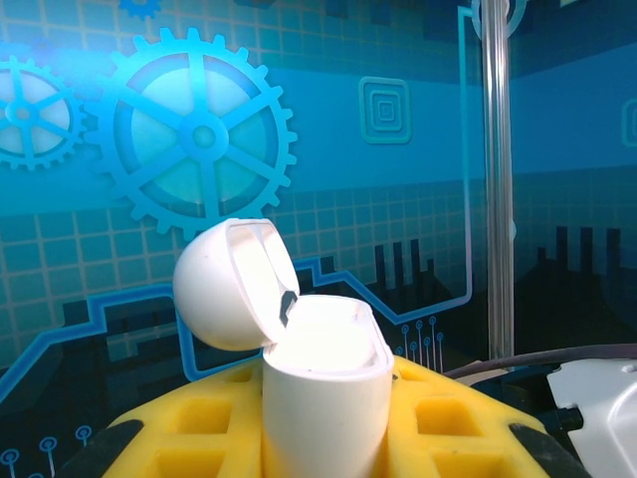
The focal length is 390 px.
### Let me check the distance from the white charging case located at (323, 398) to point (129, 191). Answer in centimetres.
Close to 51.6 cm.

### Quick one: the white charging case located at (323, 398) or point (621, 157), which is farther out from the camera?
Point (621, 157) lies farther out.

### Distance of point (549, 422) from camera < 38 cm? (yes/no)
yes

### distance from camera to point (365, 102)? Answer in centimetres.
Maybe 67.4 cm.

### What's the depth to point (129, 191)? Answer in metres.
I'd estimate 0.500 m.

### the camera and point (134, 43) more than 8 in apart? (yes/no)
yes

